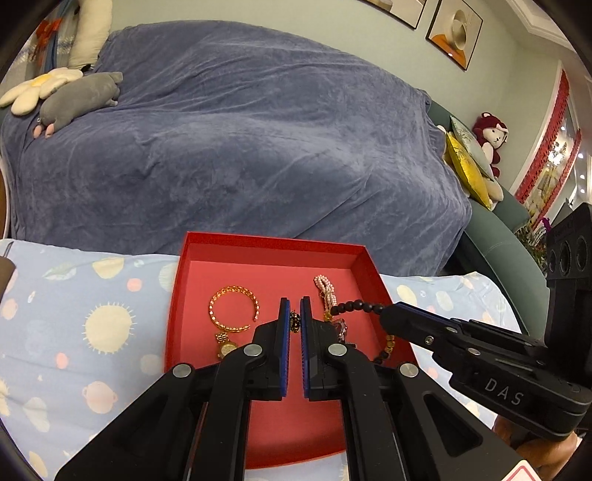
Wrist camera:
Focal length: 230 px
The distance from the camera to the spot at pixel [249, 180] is twenty-five inches.
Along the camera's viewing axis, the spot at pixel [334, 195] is twenty-eight inches out.
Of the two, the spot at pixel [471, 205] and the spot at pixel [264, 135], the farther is the spot at pixel [471, 205].
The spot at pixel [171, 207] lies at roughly twenty-four inches from the camera.
